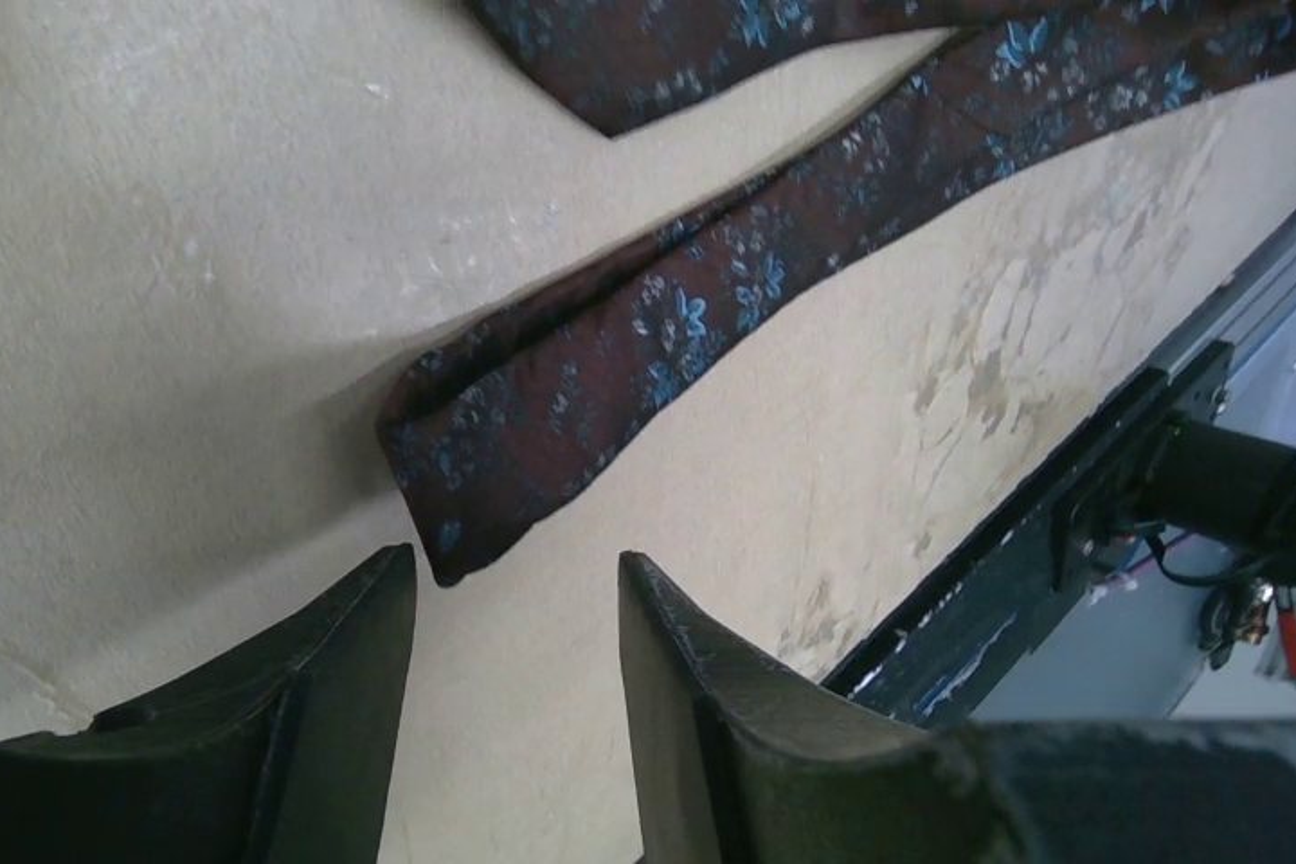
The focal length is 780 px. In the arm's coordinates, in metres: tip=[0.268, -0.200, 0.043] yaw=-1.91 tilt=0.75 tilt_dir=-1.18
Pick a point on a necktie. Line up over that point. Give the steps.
Necktie: at (513, 413)
Spot straight below the gripper: (468, 526)
Offset right in the image ≈ 0.014 m
Offset up in the image ≈ 0.022 m
Image right, in the arm's axes = (cos(yaw), sin(yaw)) = (cos(-1.91), sin(-1.91)) = (-0.333, -0.943)
Image up, in the arm's axes = (-sin(yaw), cos(yaw)) = (0.943, -0.333)
Move = offset right × image right + offset up × image up = 0.014 × (-0.333, -0.943) + 0.022 × (0.943, -0.333) = (0.016, -0.021) m
Target = tip + move = (0.268, -0.200) + (0.016, -0.021) = (0.284, -0.221) m
Length of the move = √(0.016² + (-0.021)²) = 0.026 m
Lined up to begin with (within 0.02 m)? 0.026 ≥ 0.02, so no
